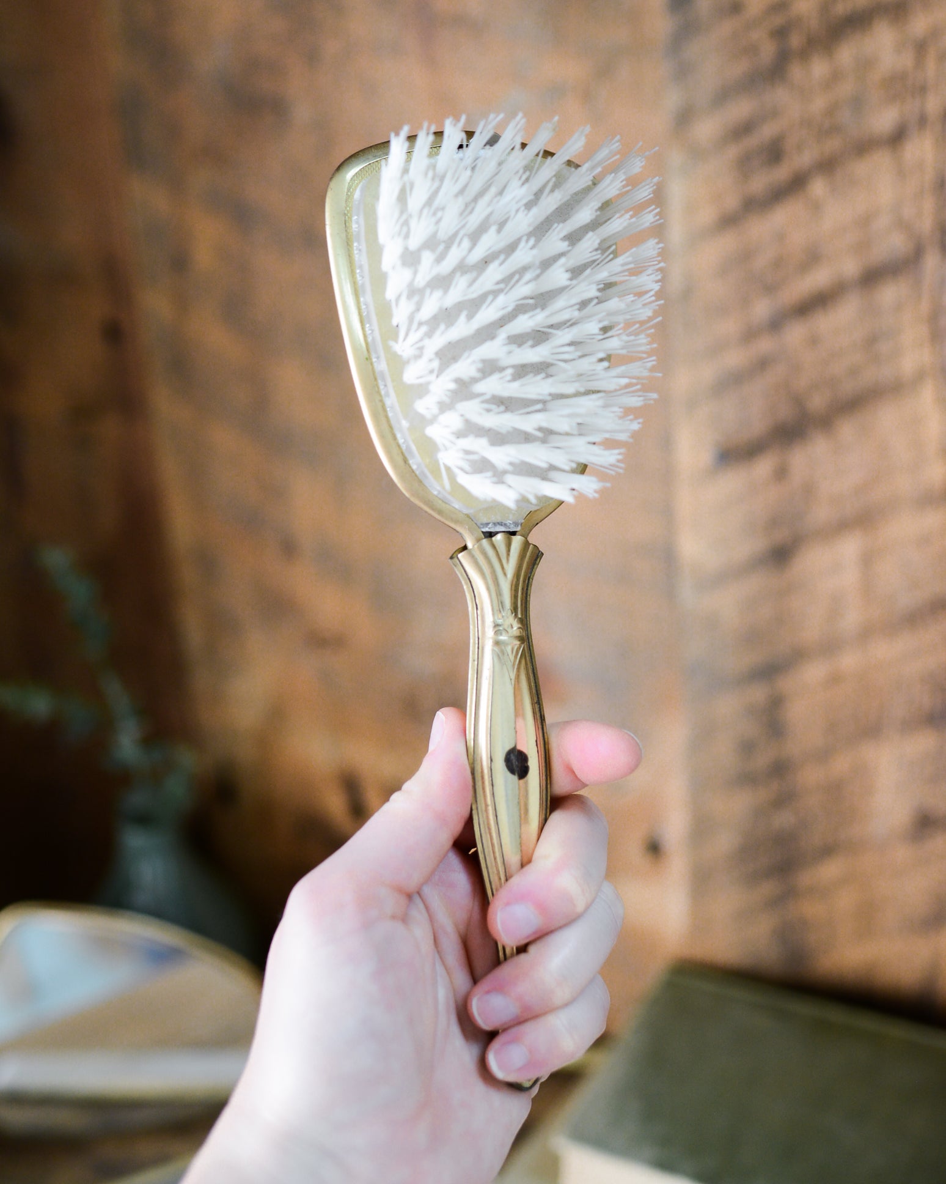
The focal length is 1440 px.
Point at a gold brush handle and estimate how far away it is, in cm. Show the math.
Location: (503, 709)
Edge pixels: (498, 534), (527, 1084)
Size in pixels = sqrt((527 - 498)^2 + (1084 - 534)^2) = 551 px
Physical size: about 13.1 cm
Distance = focal length * physical size / size in pixels = 1440 * 13.1 / 551 = 34.2 cm
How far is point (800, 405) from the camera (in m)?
0.467
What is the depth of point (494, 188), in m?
0.330
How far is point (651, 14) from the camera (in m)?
0.468
